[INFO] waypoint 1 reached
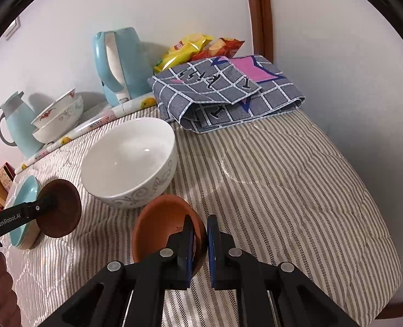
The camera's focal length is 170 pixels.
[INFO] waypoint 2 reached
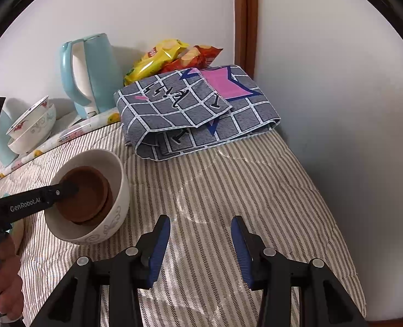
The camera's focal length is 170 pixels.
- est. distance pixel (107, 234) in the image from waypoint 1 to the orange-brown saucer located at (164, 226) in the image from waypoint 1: 0.104 meters
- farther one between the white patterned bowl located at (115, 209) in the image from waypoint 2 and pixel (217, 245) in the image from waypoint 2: pixel (217, 245) in the image from waypoint 2
